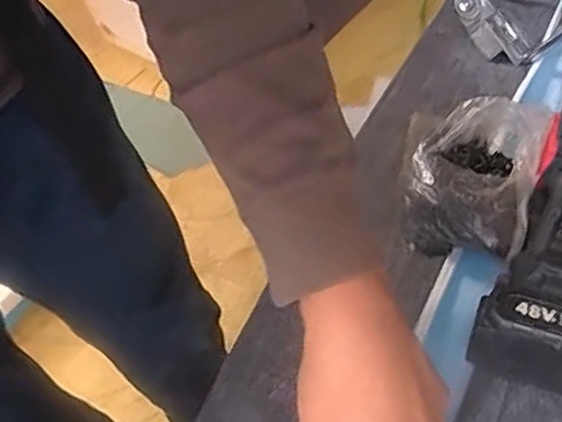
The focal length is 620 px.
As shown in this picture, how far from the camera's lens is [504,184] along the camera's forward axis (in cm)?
47.6

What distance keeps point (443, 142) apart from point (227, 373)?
0.813 ft

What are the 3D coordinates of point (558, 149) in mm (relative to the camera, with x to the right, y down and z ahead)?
(223, -50, 470)

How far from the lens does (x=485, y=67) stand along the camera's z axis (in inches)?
24.22

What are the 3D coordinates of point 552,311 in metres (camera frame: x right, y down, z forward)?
(0.171, 0.063, 0.368)

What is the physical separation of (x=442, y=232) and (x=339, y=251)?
0.173m

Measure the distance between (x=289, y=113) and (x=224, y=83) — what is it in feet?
0.136

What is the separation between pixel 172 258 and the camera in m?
0.748

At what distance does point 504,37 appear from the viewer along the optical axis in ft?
2.042

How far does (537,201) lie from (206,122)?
0.967ft

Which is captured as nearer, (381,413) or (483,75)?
(381,413)

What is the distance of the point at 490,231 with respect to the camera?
1.487ft

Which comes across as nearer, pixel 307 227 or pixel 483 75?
pixel 307 227

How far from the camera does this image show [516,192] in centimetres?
47.0

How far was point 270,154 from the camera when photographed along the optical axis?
0.343m

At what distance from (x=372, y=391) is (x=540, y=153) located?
266 mm

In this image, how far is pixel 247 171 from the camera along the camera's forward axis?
0.350 m

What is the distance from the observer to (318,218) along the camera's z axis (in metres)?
0.339

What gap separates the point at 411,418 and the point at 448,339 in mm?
160

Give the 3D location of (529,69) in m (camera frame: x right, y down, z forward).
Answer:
(0.255, -0.145, 0.607)
